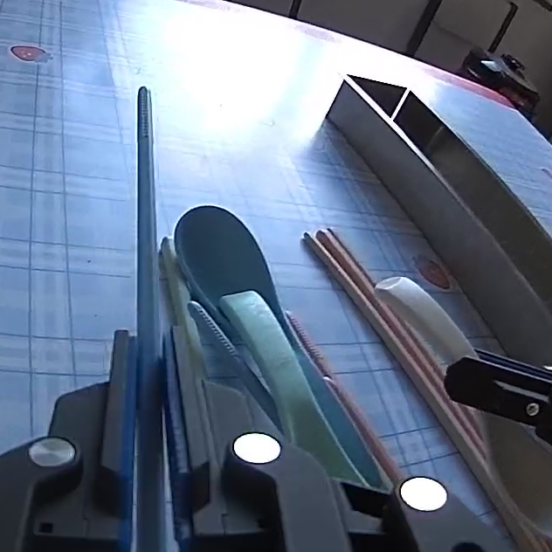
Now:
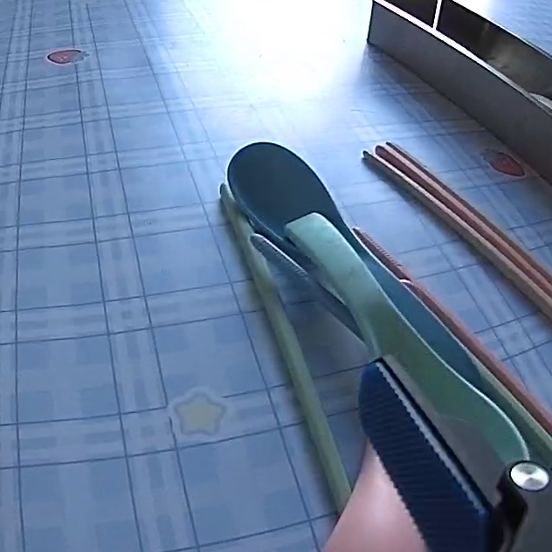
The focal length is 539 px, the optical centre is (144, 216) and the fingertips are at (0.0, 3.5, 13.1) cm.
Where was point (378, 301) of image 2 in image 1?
[303, 396]
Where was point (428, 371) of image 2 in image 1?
[337, 471]
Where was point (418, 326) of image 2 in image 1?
[335, 426]
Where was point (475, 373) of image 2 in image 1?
[376, 478]
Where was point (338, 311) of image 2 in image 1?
[260, 396]
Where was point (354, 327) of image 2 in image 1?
[274, 416]
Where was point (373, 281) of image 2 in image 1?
[301, 375]
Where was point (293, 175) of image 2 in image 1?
[237, 245]
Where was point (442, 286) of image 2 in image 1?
[357, 386]
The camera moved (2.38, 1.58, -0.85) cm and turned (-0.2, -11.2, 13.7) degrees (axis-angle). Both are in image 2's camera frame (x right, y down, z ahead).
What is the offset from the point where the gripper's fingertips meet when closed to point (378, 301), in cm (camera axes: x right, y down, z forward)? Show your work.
Same point in image 1: (303, 396)
Lens distortion: large, but it has little effect on this depth
Without the rotation = (303, 396) rotated by (0.2, 11.2, -13.7) degrees = (468, 350)
Parallax in x = 468 - 378 = 90 px
Pixels from centre = 468 - 144 = 324 px
Depth = (focal length × move right - pixels from centre × move ahead) / parallax = (539 × 2.38 - 324 × (-0.85)) / 90 = (1282.82 - (-275.4)) / 90 = 1558.22 / 90 = 17.3 cm
Right of the camera ≈ 8.1 cm
Down from the camera ≈ 3.0 cm
Offset = (right, down, depth) - fingertips = (8.1, 3.0, 17.3) - (0.0, 3.5, 13.1) = (8.1, -0.5, 4.2) cm
Between the fingers? no
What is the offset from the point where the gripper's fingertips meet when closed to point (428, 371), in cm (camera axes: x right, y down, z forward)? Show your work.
Same point in image 1: (337, 471)
Lens distortion: large, but it has little effect on this depth
Without the rotation = (337, 471) rotated by (0.2, 11.2, -13.7) degrees = (529, 424)
Parallax in x = 529 - 428 = 101 px
Pixels from centre = 529 - 144 = 385 px
Depth = (focal length × move right - pixels from centre × move ahead) / parallax = (539 × 2.38 - 385 × (-0.85)) / 101 = (1282.82 - (-327.25)) / 101 = 1610.07 / 101 = 15.9 cm
Right of the camera ≈ 9.6 cm
Down from the camera ≈ 5.3 cm
Offset = (right, down, depth) - fingertips = (9.6, 5.3, 15.9) - (0.0, 3.5, 13.1) = (9.6, 1.8, 2.8) cm
Between the fingers? no
